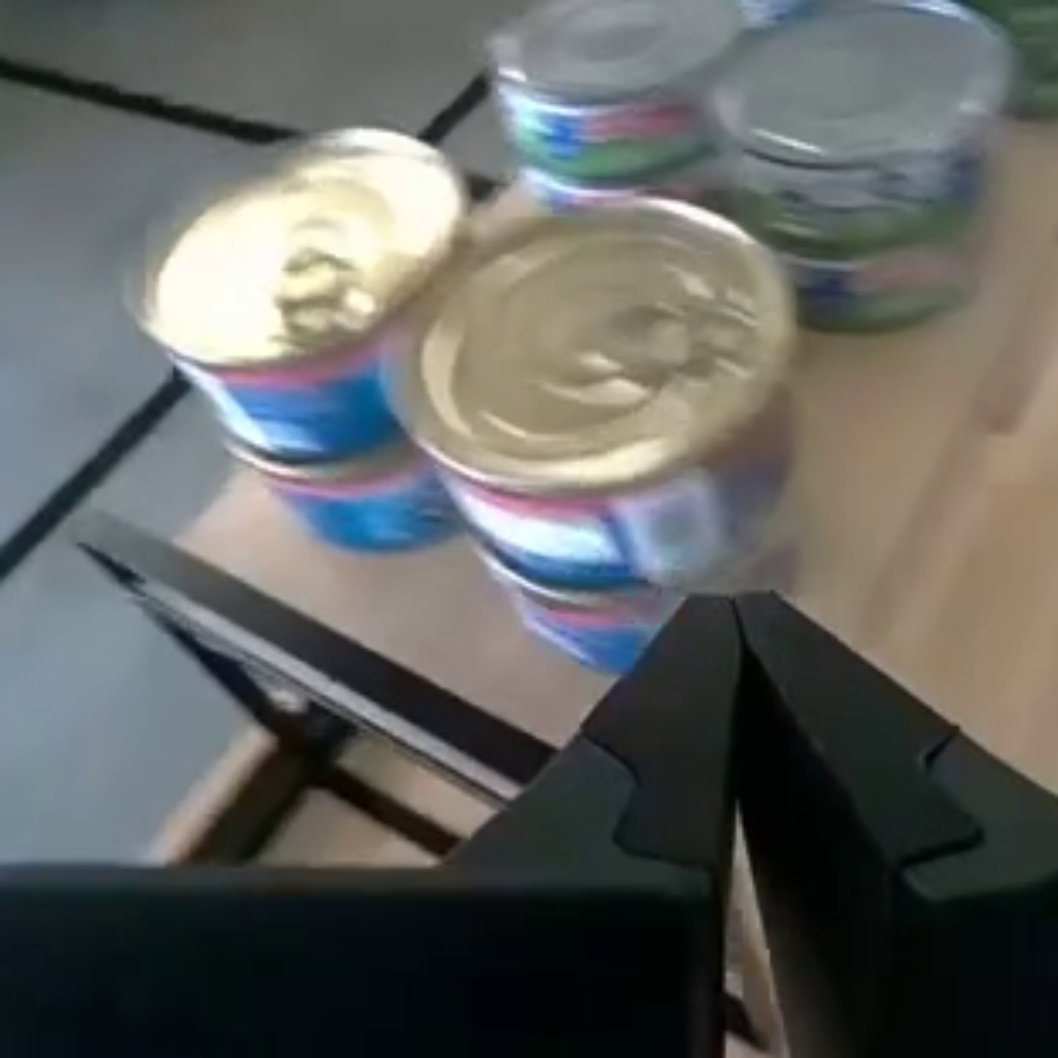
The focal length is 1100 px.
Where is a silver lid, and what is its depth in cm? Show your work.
Location: (873, 79)
Edge pixels: (723, 77), (1008, 77)
Span in pixels = 1008 - 723 = 285 px
Physical span: about 8.0 cm
Distance = focal length * physical span / span in pixels = 1100 * 8.0 / 285 = 30.9 cm
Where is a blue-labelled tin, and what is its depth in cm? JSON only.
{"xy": [374, 503], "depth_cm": 29.3}
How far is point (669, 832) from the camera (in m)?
0.061
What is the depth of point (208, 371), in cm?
25.9
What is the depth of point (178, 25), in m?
2.840
